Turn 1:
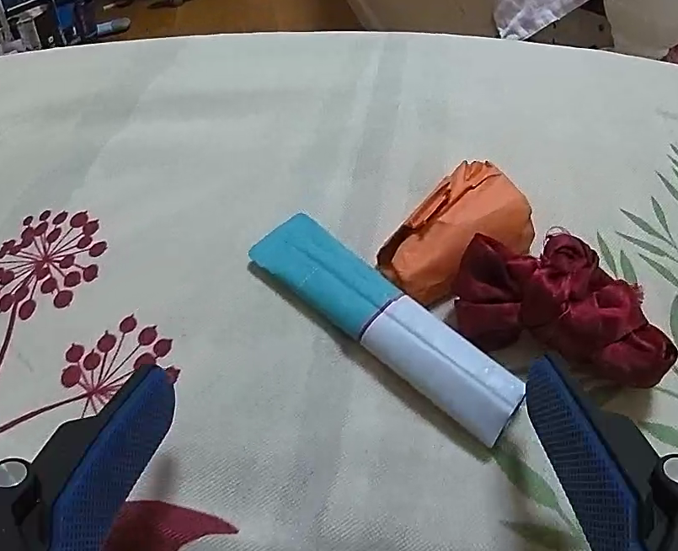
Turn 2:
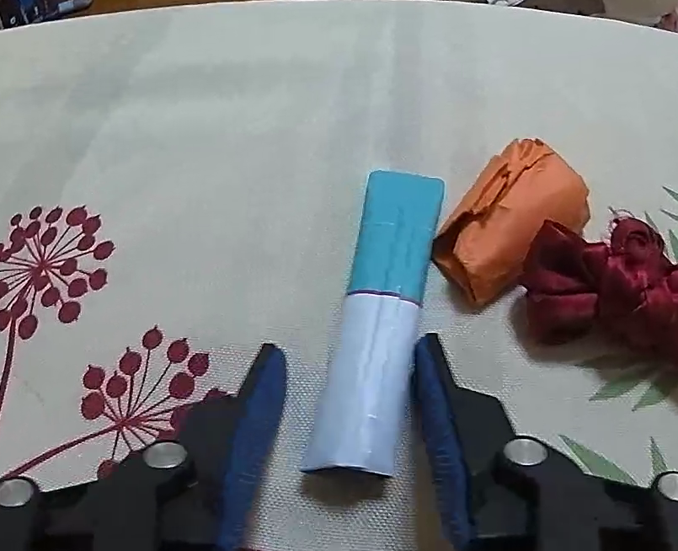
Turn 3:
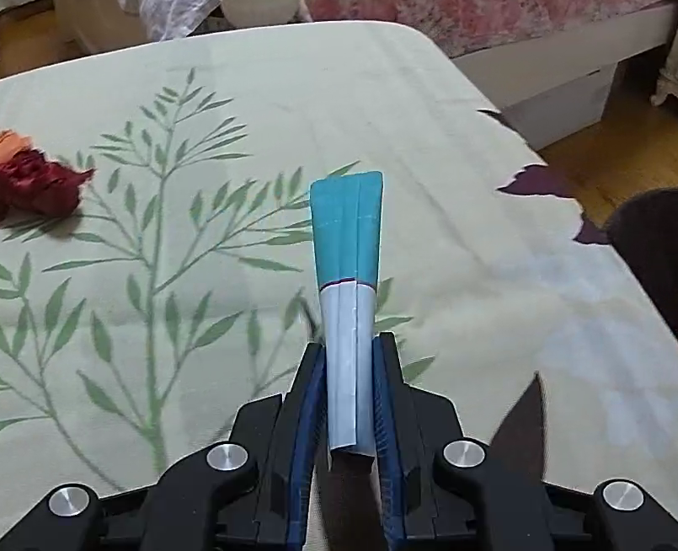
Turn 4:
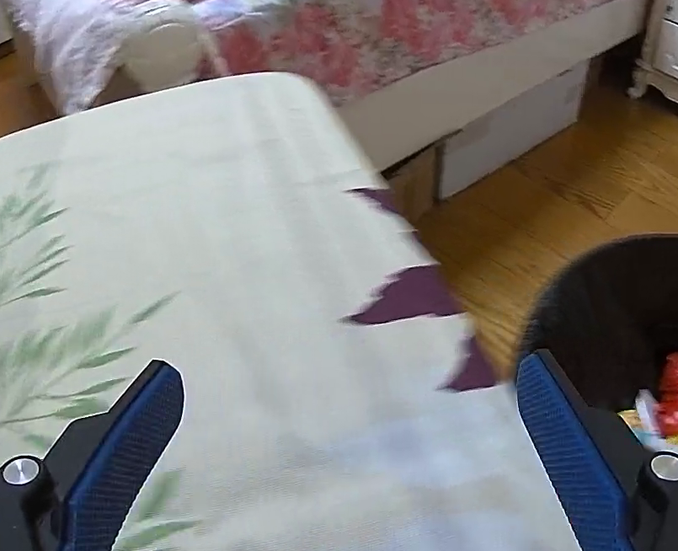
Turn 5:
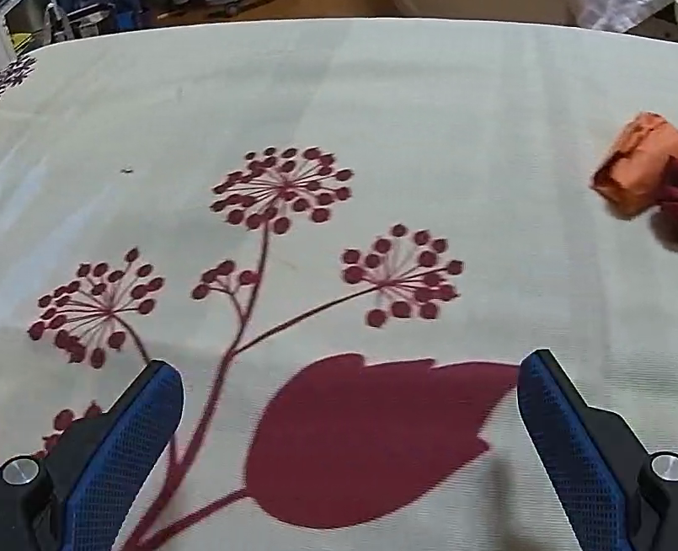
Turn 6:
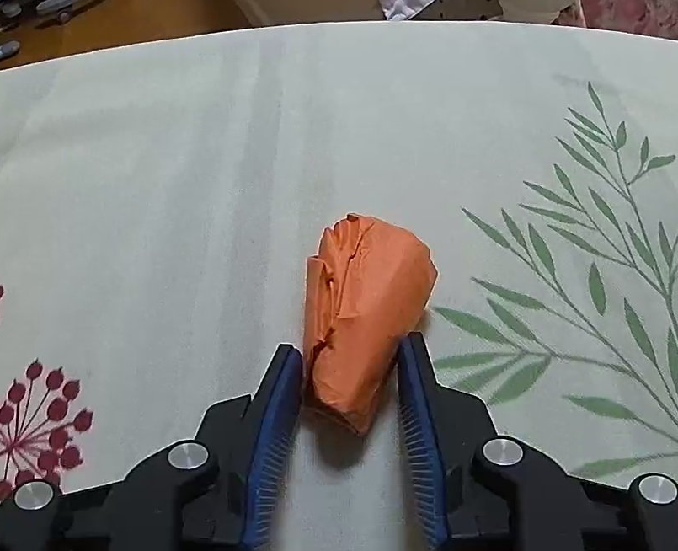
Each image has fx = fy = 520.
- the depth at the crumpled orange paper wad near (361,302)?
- 11.9 centimeters
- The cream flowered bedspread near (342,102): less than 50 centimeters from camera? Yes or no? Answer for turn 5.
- yes
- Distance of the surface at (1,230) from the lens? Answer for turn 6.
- 17.2 centimeters
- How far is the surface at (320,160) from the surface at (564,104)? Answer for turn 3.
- 127.7 centimeters
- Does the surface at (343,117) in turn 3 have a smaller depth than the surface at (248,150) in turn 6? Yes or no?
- no
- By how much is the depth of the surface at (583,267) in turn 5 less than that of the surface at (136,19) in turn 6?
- 146.1 centimeters
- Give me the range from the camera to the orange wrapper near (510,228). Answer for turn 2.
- 13.3 centimeters
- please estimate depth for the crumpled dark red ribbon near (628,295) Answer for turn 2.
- 11.5 centimeters
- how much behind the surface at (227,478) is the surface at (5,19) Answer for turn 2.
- 106.6 centimeters
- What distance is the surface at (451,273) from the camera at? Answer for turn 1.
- 14.9 centimeters
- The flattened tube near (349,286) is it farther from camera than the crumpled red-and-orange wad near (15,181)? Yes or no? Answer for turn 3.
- no
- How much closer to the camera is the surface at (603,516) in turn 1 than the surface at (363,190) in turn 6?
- 10.5 centimeters
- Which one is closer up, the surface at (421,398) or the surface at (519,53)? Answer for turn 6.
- the surface at (421,398)
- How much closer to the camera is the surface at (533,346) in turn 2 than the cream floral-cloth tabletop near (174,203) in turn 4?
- 11.9 centimeters
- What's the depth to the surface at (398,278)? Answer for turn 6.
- 12.4 centimeters
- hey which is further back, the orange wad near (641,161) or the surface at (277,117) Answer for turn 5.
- the surface at (277,117)
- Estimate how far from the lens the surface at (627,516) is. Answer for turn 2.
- 6.6 centimeters
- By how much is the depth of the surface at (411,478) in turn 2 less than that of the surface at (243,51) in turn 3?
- 23.0 centimeters
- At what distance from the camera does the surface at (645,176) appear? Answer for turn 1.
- 18.3 centimeters
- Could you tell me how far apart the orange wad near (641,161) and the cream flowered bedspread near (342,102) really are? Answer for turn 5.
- 14.5 centimeters
